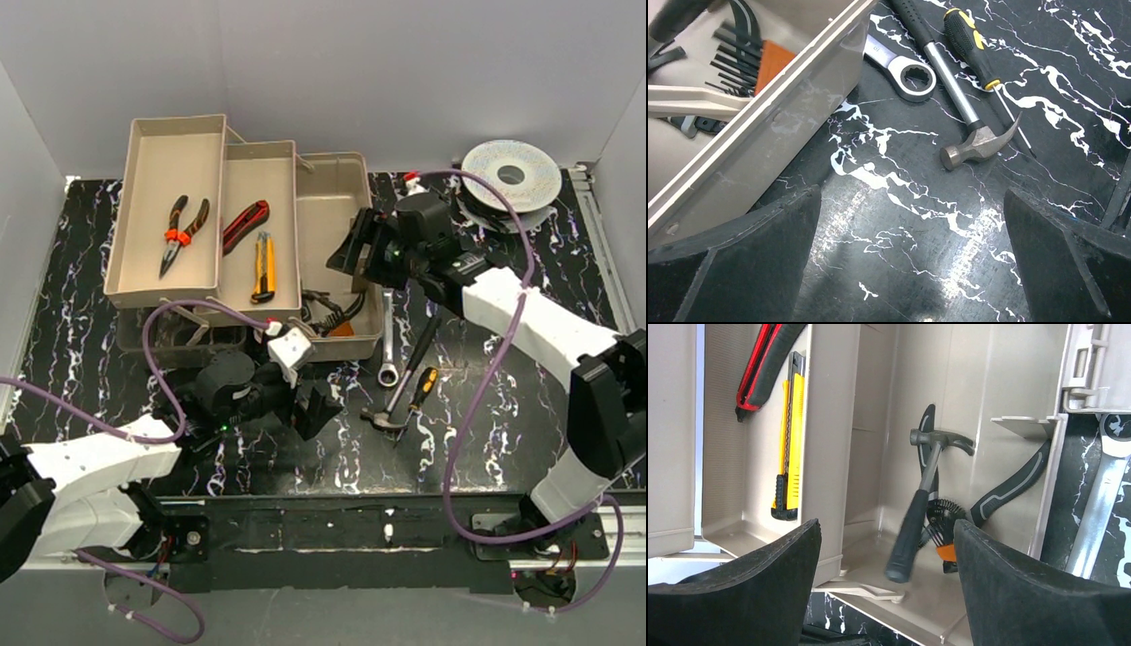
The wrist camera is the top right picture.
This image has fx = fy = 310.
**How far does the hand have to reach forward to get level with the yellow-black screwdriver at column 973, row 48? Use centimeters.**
Approximately 17.8 cm.

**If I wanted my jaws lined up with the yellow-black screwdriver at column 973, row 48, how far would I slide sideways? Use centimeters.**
5.5 cm right.

